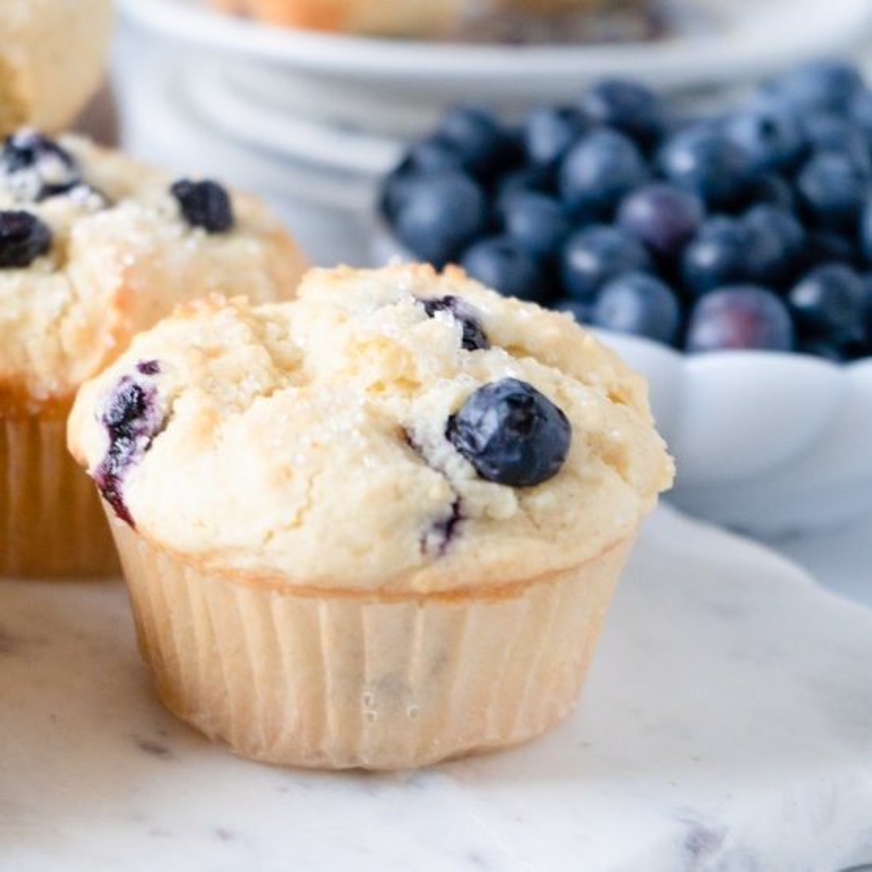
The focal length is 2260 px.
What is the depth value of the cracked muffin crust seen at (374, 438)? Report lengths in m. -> 0.276 metres
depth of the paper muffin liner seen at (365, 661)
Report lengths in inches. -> 11.0 inches
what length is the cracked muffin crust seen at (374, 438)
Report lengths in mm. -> 74 millimetres
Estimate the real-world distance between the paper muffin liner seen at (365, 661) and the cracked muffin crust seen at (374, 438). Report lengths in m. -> 0.028 metres
